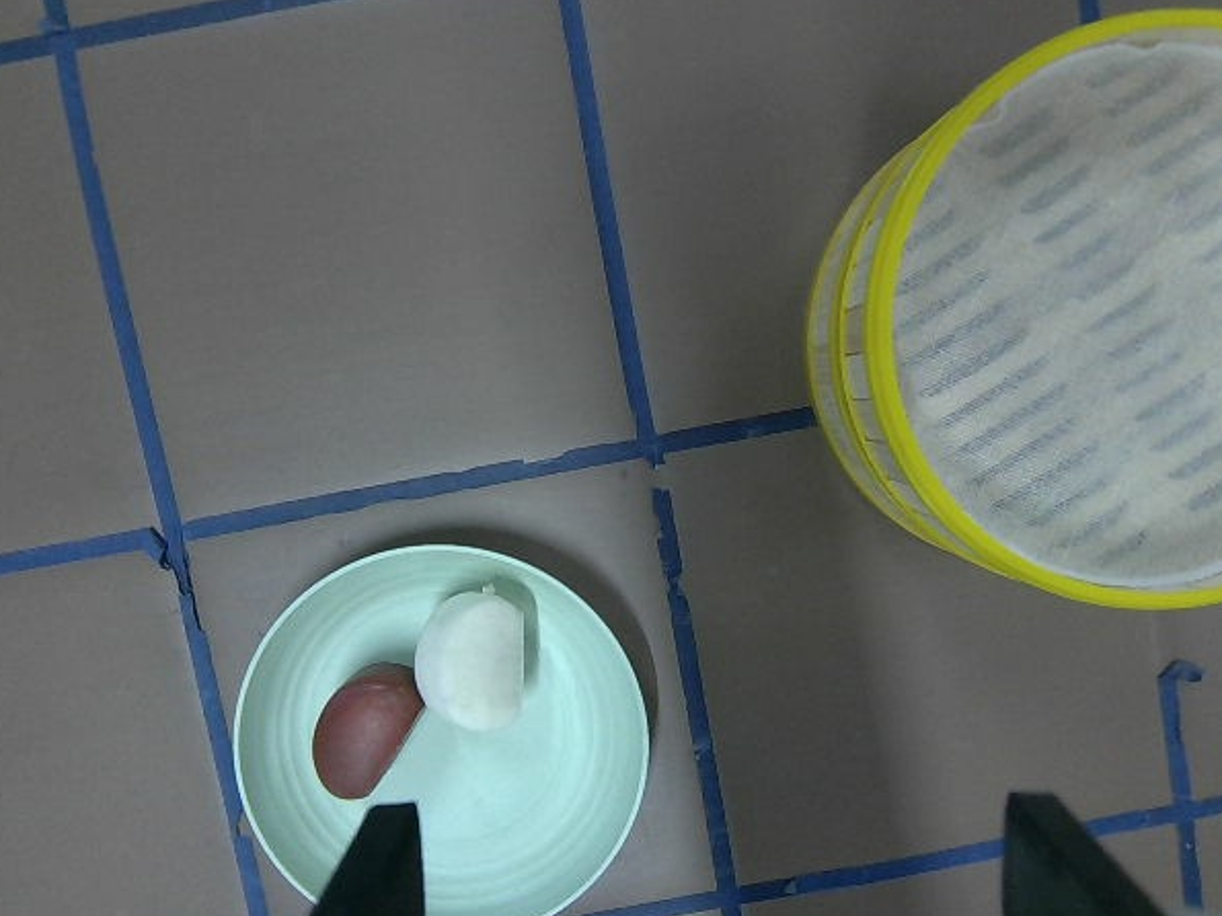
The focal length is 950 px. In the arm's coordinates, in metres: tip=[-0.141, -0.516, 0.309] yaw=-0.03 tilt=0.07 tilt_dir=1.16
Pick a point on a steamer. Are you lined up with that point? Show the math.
Steamer: at (1079, 296)
Spot straight below the gripper: (646, 567)
Offset right in the image ≈ 0.173 m
Offset up in the image ≈ 0.117 m
Image right, in the arm's axes = (cos(yaw), sin(yaw)) = (cos(-0.03), sin(-0.03)) = (1.000, -0.030)
Image up, in the arm's axes = (-sin(yaw), cos(yaw)) = (0.030, 1.000)
Move = offset right × image right + offset up × image up = 0.173 × (1.000, -0.030) + 0.117 × (0.030, 1.000) = (0.177, 0.112) m
Target = tip + move = (-0.141, -0.516) + (0.177, 0.112) = (0.036, -0.404) m
Distance to move = √(0.177² + 0.112²) = 0.209 m
Lined up (within 0.02 m)? 0.209 ≥ 0.02, so no
